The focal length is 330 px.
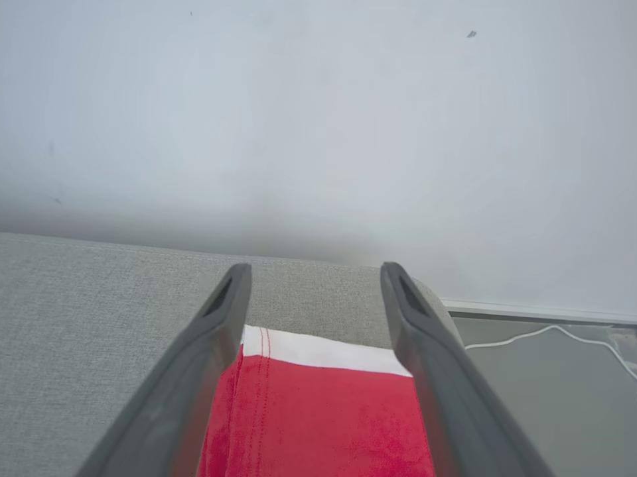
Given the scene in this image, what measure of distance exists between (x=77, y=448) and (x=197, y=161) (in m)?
0.26

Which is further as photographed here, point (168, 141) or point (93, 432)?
point (168, 141)

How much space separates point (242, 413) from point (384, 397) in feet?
0.37

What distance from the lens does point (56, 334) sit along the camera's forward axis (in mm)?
257

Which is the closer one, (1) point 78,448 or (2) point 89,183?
(1) point 78,448

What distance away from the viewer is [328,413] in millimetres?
242

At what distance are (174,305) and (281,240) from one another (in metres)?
0.16

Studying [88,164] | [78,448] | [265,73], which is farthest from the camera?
[88,164]

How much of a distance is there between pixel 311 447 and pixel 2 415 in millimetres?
219

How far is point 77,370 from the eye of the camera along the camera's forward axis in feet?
0.79

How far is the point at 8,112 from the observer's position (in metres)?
0.32

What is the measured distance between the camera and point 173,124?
311mm

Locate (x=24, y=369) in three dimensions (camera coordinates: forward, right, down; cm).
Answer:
(23.5, -22.3, 9.9)

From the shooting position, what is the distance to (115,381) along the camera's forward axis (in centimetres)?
23.7

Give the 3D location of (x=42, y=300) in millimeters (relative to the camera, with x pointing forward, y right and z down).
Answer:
(277, -240, 54)

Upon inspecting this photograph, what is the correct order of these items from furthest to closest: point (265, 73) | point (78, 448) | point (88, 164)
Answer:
point (88, 164) > point (265, 73) > point (78, 448)

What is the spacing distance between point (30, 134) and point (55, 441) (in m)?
0.30

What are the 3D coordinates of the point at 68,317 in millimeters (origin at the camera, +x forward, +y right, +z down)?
(268, -211, 67)

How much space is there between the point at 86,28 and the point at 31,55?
2.59 inches

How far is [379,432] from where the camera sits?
0.23 metres

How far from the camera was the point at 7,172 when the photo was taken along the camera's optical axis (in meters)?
0.38

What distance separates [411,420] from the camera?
242mm

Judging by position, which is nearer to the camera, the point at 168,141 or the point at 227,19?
the point at 227,19
